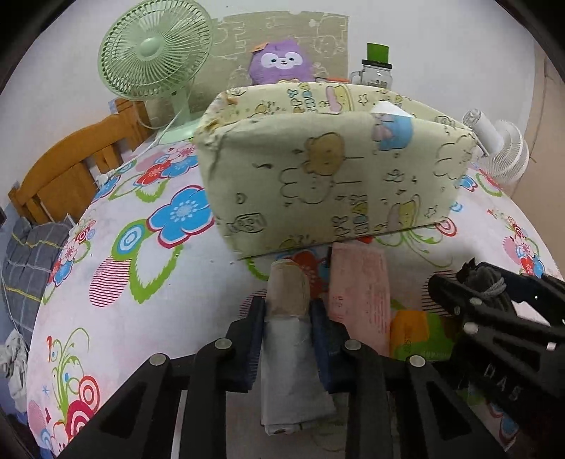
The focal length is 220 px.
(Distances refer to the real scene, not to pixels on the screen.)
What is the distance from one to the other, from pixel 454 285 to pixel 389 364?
71 mm

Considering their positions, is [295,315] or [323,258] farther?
[323,258]

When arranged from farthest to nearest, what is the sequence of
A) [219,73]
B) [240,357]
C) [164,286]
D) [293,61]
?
[219,73], [293,61], [164,286], [240,357]

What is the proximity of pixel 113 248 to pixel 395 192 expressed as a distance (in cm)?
26.2

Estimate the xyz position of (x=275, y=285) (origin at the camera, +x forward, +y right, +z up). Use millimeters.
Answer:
(119, -5, -22)

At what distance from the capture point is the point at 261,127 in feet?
0.272

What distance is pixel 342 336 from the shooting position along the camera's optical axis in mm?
85

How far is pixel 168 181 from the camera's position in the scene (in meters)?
0.253

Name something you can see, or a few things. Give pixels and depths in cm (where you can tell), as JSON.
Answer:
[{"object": "pale yellow cartoon-print fabric bin", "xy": [332, 169], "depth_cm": 10.6}, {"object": "purple plush toy", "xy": [280, 61], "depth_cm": 34.1}, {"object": "wooden chair", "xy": [71, 165]}, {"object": "green fan", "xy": [155, 49]}, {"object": "pink folded cloth", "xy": [360, 293], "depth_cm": 12.2}, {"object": "rolled beige-and-grey cloth", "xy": [290, 317], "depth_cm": 10.6}]

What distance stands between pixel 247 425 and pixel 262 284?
9.3 centimetres

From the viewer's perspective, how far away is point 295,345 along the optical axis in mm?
98

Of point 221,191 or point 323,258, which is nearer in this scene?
point 221,191

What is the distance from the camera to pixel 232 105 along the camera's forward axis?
184 mm

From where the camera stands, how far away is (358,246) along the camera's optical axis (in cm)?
15.2

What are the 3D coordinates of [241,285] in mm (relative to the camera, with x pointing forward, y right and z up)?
(147, -30, -27)

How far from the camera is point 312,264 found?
0.502ft

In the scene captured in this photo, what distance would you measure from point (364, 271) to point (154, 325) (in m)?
0.150

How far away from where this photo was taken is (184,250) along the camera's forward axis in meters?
0.171
